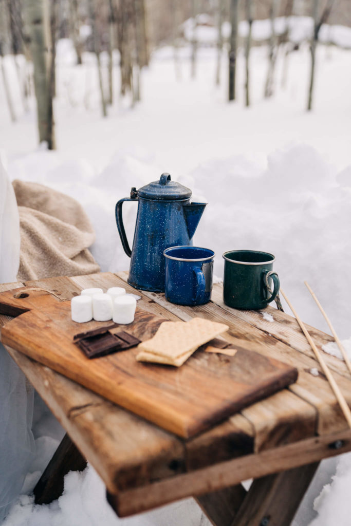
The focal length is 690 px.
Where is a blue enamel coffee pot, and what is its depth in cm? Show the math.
Pixel: (158, 228)
Opposite edges: (137, 287), (173, 181)
Span in the image = sqrt((173 - 137)^2 + (287 - 181)^2) = 112 px
Actual span: about 18.3 cm
Distance from the camera = focal length * actual span / span in the image = 690 * 18.3 / 112 = 112.7 cm
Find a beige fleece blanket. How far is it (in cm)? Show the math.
Pixel: (52, 234)
Opposite edges: (30, 182), (69, 275)
Span in the image = sqrt((69 - 30)^2 + (275 - 182)^2) = 101 px
Actual span: about 23.5 cm
Distance from the camera = focal length * actual span / span in the image = 690 * 23.5 / 101 = 160.5 cm
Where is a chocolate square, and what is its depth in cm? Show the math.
Pixel: (105, 343)
Opposite edges: (75, 344), (140, 340)
Span in the image = sqrt((140 - 75)^2 + (344 - 340)^2) = 65 px
Actual span: about 8.4 cm
Distance from the camera = focal length * actual span / span in the image = 690 * 8.4 / 65 = 89.2 cm
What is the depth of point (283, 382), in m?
0.840
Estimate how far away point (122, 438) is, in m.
0.761
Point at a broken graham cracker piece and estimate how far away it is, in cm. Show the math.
Pixel: (178, 341)
Opposite edges: (136, 357), (226, 325)
Span in the image = sqrt((226 - 136)^2 + (357 - 325)^2) = 96 px
Actual span: about 12.4 cm
Distance from the camera = focal length * actual span / span in the image = 690 * 12.4 / 96 = 89.1 cm
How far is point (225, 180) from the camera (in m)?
1.777
